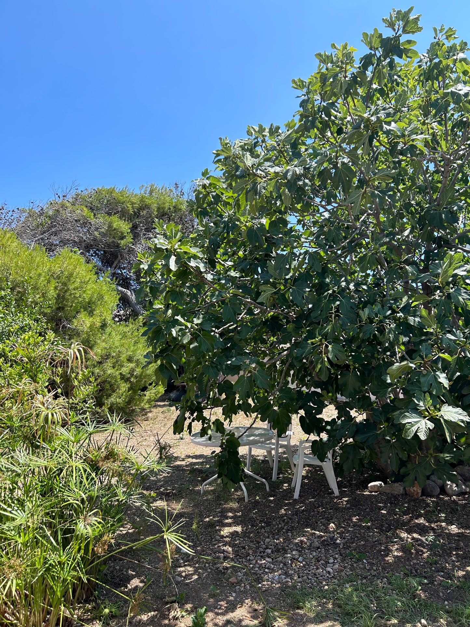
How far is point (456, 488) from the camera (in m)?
3.599
